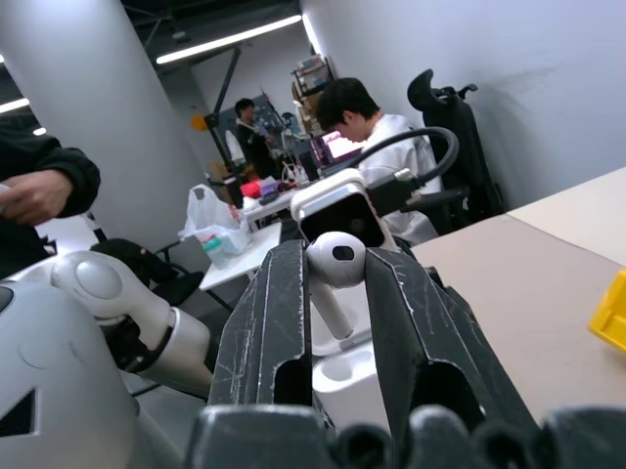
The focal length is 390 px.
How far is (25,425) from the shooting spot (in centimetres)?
19.4

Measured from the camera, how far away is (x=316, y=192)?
21.5 cm

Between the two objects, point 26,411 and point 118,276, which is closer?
point 26,411

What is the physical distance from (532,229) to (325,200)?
53.8 cm

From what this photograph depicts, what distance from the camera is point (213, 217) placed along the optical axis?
163.2 centimetres

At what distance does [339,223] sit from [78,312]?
0.192 m

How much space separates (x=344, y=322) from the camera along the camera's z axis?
12.7cm

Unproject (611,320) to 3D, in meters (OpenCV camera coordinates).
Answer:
(0.272, 0.078, 0.338)

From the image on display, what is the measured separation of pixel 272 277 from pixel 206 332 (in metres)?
0.315

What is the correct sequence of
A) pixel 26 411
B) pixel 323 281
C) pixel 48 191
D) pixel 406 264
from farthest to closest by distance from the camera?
pixel 48 191 > pixel 26 411 > pixel 323 281 > pixel 406 264

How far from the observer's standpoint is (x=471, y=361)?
0.061 m

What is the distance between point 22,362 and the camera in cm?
20.7

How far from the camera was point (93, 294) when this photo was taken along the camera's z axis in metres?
0.284

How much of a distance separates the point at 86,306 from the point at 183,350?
3.61 inches

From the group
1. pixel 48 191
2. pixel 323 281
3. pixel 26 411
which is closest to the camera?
pixel 323 281

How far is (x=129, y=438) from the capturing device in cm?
25.6

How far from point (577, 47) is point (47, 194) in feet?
3.802

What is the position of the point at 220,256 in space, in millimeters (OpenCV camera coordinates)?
(-346, 94, 1562)

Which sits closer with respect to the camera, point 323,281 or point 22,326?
point 323,281

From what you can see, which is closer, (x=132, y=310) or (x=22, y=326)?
(x=22, y=326)

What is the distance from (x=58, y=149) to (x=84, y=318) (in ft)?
2.006

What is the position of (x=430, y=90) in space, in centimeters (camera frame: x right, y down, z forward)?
(42.5, -48.8, 131.0)

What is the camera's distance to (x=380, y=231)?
0.207 m
